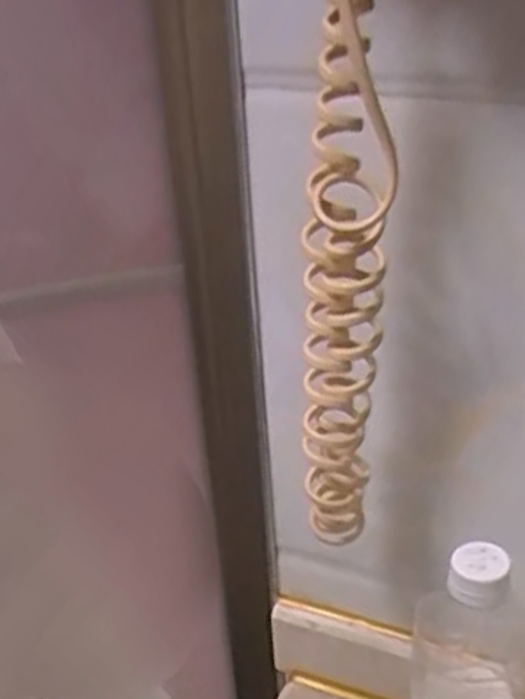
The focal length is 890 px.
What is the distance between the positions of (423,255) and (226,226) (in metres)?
0.156

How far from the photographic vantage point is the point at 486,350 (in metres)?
0.455

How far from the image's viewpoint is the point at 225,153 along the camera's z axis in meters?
0.536

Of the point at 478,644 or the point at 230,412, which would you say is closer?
the point at 478,644

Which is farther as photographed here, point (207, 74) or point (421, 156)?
point (207, 74)

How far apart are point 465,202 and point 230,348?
0.779 feet

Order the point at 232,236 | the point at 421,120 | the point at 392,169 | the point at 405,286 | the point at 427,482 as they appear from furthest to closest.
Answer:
the point at 232,236 → the point at 427,482 → the point at 405,286 → the point at 421,120 → the point at 392,169

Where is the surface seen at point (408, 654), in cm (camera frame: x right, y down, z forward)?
(9.8, 20.3, 57.2)

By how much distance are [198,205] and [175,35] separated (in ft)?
0.314

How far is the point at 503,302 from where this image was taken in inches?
17.05

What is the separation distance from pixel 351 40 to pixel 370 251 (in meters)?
0.089

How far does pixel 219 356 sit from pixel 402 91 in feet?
0.827

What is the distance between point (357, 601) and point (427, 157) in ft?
0.995

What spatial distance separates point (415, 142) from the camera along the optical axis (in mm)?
422

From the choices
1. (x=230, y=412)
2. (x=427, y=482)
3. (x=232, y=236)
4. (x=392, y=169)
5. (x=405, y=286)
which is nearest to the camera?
(x=392, y=169)

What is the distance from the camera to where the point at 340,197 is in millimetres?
404

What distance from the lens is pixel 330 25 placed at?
1.193 ft

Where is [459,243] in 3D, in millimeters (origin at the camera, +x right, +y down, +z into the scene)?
(92, -48, 428)

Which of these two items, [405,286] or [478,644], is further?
[478,644]

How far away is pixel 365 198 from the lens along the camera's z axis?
1.286ft

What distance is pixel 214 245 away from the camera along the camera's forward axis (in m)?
0.584

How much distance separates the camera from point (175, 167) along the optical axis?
59.0cm

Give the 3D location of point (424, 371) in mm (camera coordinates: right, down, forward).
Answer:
(87, 12, 482)
